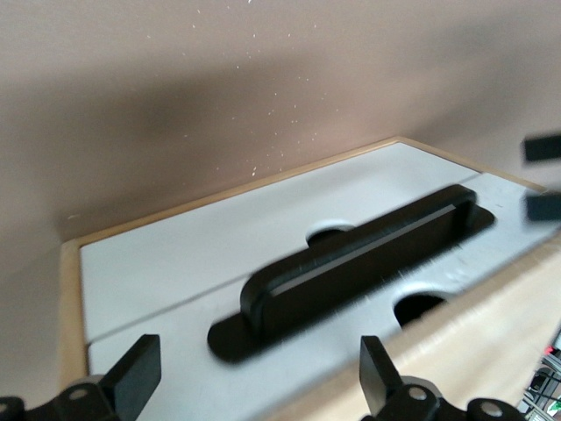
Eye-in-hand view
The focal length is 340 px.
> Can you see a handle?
yes
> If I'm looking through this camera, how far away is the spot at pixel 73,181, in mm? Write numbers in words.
two hundred thirty-nine millimetres
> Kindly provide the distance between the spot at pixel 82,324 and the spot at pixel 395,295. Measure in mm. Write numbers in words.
one hundred eighty-eight millimetres
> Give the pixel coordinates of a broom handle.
not visible
